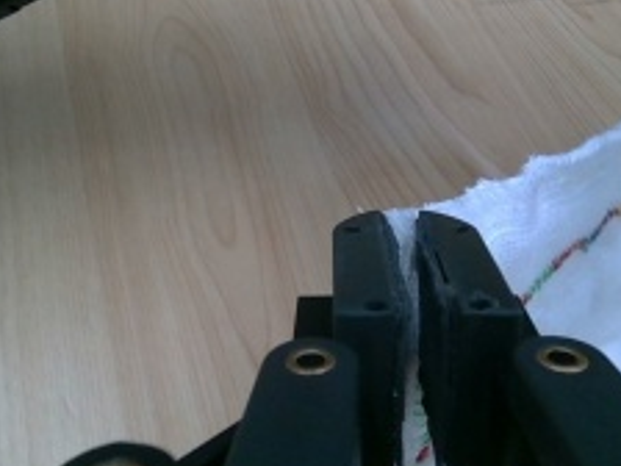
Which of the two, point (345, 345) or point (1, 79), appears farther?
point (1, 79)

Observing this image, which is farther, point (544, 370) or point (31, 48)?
point (31, 48)

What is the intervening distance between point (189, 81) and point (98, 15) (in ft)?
0.186

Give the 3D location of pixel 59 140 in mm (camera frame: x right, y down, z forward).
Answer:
(-93, -35, 230)

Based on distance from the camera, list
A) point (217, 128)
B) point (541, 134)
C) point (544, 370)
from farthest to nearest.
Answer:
1. point (541, 134)
2. point (217, 128)
3. point (544, 370)

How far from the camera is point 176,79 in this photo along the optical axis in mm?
255

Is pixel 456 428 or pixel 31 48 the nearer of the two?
pixel 456 428

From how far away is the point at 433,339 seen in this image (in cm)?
8.3

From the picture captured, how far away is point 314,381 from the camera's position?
0.067 metres

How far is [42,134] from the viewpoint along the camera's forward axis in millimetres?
230

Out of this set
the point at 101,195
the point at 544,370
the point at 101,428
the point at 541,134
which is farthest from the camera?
the point at 541,134

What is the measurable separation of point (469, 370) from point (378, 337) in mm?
12

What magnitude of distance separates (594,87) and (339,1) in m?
0.135

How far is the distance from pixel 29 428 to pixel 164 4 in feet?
0.632

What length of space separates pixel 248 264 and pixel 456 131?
0.112m

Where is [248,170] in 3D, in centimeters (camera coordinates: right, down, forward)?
(-2.3, -2.4, 23.2)

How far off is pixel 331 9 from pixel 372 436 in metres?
0.256

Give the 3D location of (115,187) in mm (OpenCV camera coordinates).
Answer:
(-69, -17, 220)

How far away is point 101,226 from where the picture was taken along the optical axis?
211mm

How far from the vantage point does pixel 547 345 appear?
71 millimetres

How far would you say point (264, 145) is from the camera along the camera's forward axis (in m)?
0.240

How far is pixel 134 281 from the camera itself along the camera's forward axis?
7.93 inches

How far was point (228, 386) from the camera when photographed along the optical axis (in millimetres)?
186
